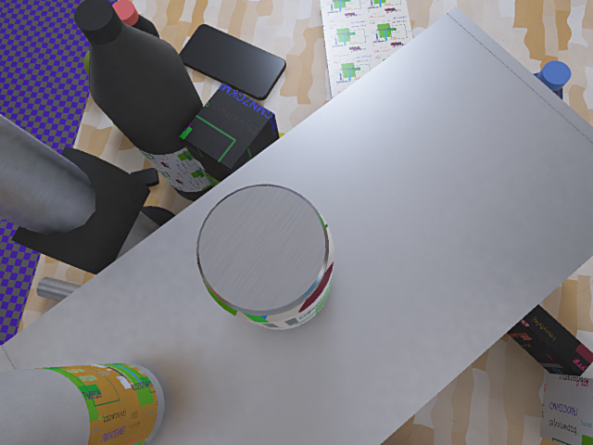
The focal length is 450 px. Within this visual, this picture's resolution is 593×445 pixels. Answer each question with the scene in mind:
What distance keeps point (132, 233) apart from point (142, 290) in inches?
4.12

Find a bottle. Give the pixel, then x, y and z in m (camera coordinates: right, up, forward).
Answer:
[144, 93], at (-0.131, 0.111, 0.386)

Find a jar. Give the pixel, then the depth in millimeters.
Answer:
(267, 256), 258 millimeters

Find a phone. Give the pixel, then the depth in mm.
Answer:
(233, 61), 673 mm

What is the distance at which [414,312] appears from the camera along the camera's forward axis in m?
0.361

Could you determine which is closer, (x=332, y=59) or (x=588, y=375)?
(x=588, y=375)

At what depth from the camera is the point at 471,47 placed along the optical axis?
0.425m

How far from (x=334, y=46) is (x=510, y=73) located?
12.17 inches

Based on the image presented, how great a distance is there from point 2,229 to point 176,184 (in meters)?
1.339

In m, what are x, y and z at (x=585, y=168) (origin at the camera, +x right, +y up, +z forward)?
(0.248, 0.047, 0.386)

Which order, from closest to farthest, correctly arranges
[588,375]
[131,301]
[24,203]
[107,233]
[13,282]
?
[24,203], [131,301], [107,233], [588,375], [13,282]

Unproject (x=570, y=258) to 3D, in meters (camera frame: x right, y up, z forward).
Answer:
(0.223, -0.029, 0.366)

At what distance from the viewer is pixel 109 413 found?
0.264 metres

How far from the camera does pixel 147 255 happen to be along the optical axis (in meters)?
0.387

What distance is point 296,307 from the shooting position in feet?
0.871

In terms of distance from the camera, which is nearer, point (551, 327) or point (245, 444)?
point (245, 444)

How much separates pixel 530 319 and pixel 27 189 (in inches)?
19.61

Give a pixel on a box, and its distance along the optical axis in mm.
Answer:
(551, 343), 483 mm

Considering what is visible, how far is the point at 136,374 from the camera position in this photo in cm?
33.2

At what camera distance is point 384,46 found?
65.6 cm

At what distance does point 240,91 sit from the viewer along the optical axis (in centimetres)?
66.3
